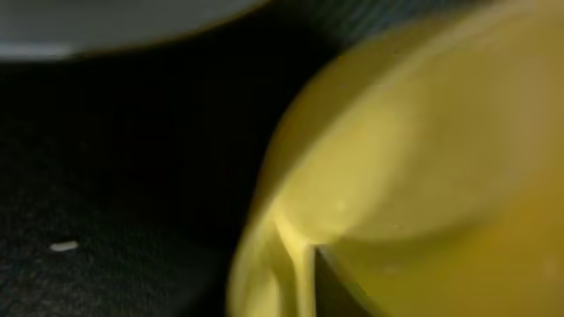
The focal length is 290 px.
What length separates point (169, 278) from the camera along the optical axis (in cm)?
9.8

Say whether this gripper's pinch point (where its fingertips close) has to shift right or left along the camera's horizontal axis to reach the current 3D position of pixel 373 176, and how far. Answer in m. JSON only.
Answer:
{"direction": "right", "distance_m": 0.035}

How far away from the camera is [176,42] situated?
83 millimetres

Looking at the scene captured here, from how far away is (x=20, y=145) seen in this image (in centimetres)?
7.3

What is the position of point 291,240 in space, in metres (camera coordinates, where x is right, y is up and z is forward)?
(0.003, -0.030, 0.105)

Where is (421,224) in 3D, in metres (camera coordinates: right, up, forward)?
(0.059, -0.028, 0.122)

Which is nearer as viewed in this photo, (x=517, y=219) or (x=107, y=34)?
(x=107, y=34)

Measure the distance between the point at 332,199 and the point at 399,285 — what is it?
0.052m

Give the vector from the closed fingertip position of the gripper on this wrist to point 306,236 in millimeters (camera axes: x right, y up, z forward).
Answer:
(10, 4, 14)

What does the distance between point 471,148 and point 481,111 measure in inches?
0.60

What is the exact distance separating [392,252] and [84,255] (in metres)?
0.114

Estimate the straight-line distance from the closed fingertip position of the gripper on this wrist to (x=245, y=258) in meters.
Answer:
0.013

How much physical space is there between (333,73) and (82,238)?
0.319ft

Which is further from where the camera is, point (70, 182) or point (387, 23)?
point (387, 23)

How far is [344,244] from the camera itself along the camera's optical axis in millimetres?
118

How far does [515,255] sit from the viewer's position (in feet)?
0.426

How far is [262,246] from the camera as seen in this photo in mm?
98

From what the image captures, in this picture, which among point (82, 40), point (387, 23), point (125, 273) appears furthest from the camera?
point (387, 23)

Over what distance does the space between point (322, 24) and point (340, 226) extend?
0.077 m

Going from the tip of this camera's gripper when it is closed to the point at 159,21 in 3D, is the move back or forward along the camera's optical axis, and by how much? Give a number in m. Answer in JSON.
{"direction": "back", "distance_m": 0.019}

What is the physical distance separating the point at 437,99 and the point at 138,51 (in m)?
0.102

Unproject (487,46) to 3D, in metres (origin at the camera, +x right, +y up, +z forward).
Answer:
(0.076, 0.042, 0.105)

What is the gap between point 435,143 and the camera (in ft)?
0.367

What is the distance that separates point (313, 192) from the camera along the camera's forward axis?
10.4cm

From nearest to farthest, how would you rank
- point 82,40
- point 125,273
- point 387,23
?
point 82,40, point 125,273, point 387,23

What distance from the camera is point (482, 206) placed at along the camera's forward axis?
12.6 centimetres
